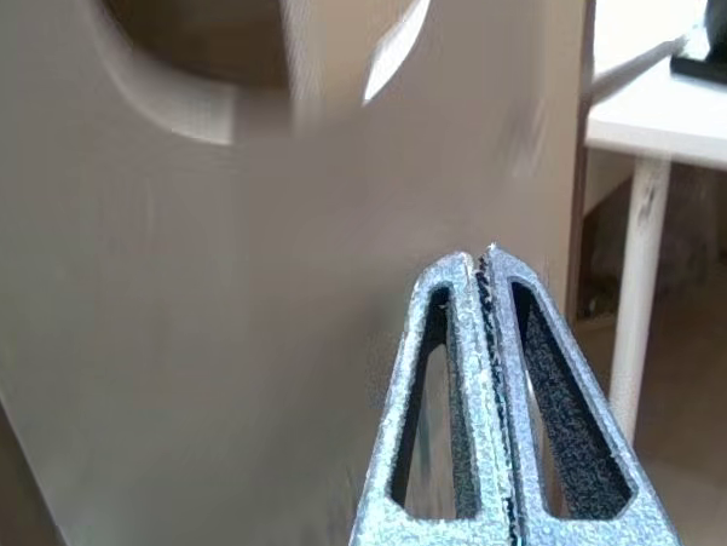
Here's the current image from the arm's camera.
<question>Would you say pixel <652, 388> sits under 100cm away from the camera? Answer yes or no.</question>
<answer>no</answer>
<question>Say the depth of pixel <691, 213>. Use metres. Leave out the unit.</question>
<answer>1.68</answer>
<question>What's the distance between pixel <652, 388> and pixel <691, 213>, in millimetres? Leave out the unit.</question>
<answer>427</answer>
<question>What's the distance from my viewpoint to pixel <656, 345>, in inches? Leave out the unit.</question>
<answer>63</answer>
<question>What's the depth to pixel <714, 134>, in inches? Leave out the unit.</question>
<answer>30</answer>
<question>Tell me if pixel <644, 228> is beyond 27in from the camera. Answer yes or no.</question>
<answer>yes</answer>
